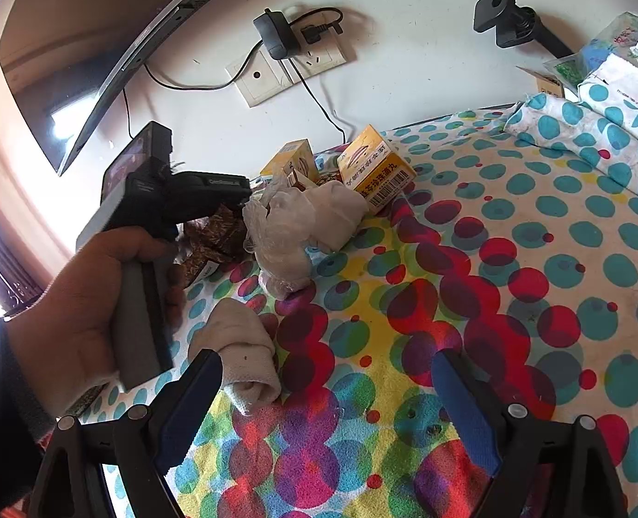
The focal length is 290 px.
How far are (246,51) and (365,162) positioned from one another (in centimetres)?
30.1

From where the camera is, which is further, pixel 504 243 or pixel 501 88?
pixel 501 88

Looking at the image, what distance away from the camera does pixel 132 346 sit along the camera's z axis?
12.7 cm

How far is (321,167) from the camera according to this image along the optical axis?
0.361 metres

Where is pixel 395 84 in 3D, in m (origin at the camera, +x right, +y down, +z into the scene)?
(0.104, -0.244, 0.333)

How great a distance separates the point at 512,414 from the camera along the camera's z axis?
0.195 ft

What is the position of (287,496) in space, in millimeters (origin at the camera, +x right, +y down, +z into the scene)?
(-15, 107, 95)

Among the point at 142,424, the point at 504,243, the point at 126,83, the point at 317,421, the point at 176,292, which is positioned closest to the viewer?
the point at 142,424

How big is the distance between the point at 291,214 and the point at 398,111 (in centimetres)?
29.7

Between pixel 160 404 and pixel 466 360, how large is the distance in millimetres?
115

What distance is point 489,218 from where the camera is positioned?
0.533 feet

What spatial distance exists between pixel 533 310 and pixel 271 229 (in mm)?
150

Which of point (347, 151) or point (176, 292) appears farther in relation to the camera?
point (347, 151)

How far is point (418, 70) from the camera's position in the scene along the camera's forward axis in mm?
308

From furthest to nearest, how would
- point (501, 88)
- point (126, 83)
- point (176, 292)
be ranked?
point (126, 83) > point (501, 88) > point (176, 292)

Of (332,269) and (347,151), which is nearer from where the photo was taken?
(332,269)

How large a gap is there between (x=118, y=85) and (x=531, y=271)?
1.917 ft

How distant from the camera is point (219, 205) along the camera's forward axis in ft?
0.749

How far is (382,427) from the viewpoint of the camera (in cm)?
10.4

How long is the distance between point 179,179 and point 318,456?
19.7 centimetres

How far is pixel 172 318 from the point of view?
168mm

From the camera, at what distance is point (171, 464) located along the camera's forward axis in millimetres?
58

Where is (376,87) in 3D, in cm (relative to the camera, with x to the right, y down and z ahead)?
(7.8, -24.3, 34.3)
